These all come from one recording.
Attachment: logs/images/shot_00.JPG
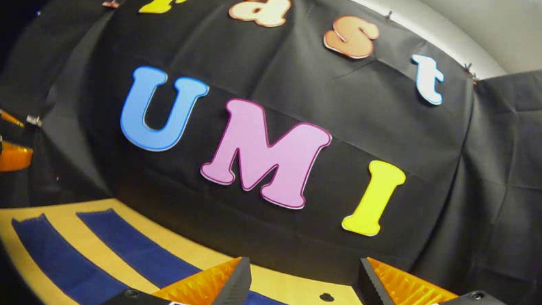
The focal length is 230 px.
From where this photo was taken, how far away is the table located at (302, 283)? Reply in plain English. In this image, the depth of the table located at (302, 283) is roughly 655 mm.
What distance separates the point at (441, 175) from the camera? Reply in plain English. The camera sees the point at (441, 175) at a depth of 666 mm.
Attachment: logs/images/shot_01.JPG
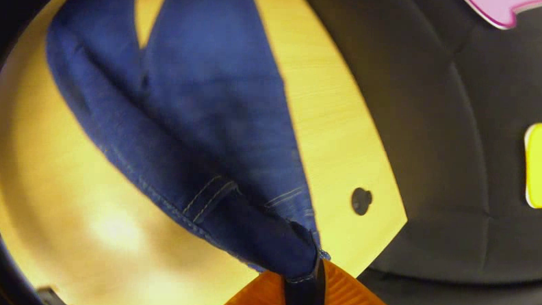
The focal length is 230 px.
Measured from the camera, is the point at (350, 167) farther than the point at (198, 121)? Yes
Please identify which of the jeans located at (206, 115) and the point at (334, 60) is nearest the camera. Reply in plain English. Comparing how far the jeans located at (206, 115) and the point at (334, 60) are from the camera, the nearer is the jeans located at (206, 115).
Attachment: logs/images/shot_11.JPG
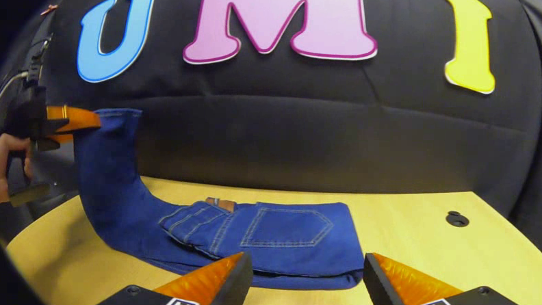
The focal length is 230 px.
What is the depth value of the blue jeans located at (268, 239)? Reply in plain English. Relative to the camera, the blue jeans located at (268, 239) sits at a depth of 296 mm.
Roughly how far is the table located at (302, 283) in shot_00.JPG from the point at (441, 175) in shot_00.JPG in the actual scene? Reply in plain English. Measured point to point, the table located at (302, 283) in shot_00.JPG and the point at (441, 175) in shot_00.JPG are 718 mm apart.
